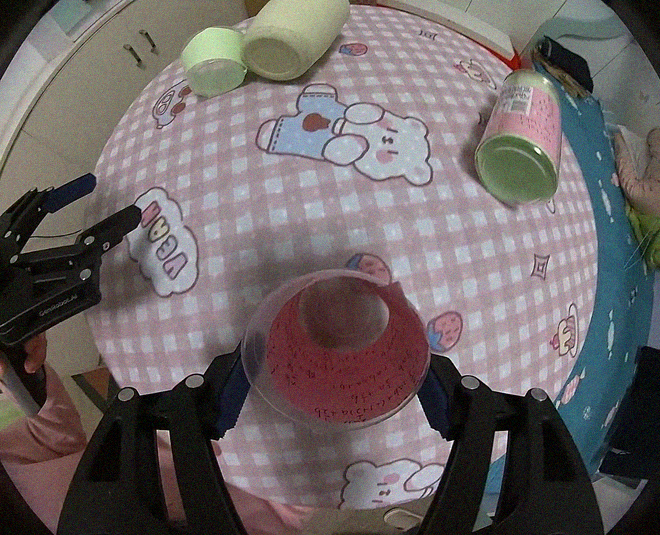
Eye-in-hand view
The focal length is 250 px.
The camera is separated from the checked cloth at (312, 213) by 16.8 centimeters.
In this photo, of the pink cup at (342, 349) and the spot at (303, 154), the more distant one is the spot at (303, 154).
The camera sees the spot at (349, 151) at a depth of 17.5 centimeters.
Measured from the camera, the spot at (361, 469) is 14.4 centimeters away.
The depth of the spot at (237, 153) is 17.3 centimeters.
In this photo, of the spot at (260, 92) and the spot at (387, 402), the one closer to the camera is the spot at (387, 402).
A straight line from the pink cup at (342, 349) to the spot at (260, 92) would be 21.9 centimeters long.
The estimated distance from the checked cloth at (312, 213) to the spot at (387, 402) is 12.5 centimeters.
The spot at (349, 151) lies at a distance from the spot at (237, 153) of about 8.5 centimeters.
